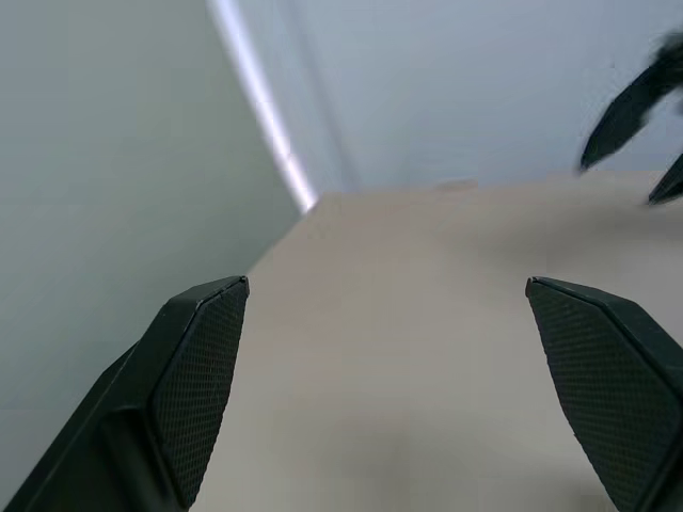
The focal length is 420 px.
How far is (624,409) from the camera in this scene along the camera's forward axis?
0.221ft

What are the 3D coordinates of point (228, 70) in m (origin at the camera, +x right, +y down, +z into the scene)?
(-0.257, -0.429, 0.956)

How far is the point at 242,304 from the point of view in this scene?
9.8cm

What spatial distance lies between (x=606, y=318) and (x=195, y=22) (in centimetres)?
102.2

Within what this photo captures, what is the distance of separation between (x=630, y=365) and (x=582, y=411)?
1.9cm

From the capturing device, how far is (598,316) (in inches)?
2.93

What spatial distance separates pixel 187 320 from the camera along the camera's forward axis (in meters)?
0.070

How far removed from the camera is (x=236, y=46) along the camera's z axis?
969 mm

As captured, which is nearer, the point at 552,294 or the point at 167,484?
the point at 167,484

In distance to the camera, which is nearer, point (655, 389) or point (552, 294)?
point (655, 389)

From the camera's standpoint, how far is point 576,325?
8.1 cm

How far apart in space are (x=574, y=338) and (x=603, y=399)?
0.043 ft

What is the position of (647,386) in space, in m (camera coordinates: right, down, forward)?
(0.046, 0.019, 0.063)

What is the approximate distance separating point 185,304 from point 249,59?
3.484 feet

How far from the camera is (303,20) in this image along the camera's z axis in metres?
0.910

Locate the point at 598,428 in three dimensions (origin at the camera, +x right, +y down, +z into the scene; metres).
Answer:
(0.046, 0.031, 0.075)

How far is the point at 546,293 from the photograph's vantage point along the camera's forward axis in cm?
9.4

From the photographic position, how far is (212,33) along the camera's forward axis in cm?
91.7

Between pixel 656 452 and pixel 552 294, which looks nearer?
pixel 656 452

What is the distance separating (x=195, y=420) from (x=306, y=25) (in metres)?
1.003
